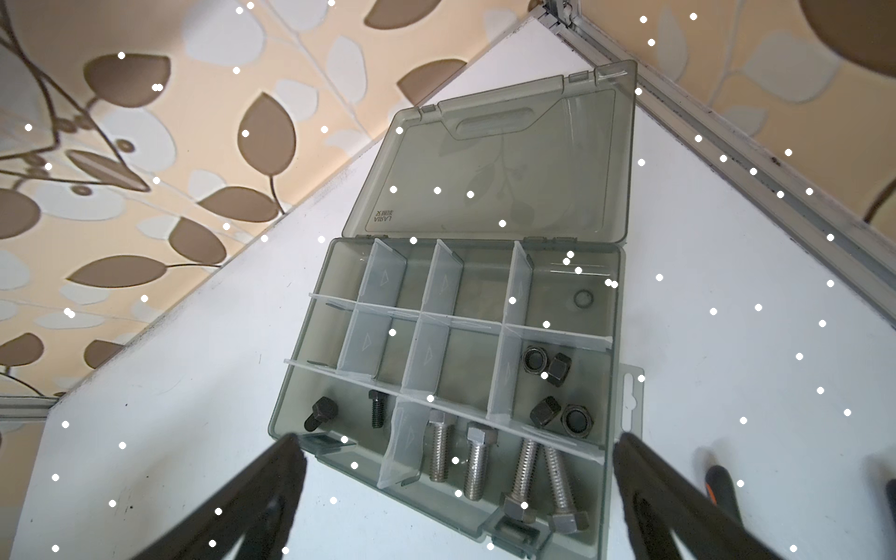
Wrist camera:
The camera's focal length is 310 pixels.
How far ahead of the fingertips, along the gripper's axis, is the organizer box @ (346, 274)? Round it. 0.27 metres.
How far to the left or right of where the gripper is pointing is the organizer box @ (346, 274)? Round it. Left 0.13 metres.
